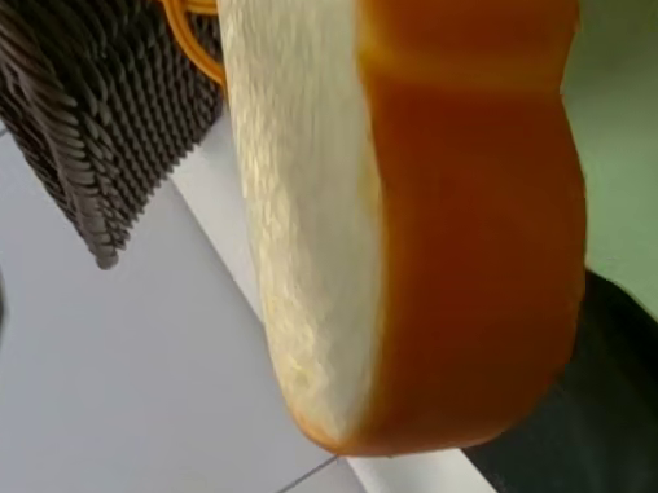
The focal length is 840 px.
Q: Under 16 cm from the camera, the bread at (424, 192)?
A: Yes.
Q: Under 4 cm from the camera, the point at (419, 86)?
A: No.
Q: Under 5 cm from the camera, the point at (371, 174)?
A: No.
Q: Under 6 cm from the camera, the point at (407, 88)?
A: No.
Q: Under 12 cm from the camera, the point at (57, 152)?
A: No.
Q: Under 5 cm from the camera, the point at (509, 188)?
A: No.
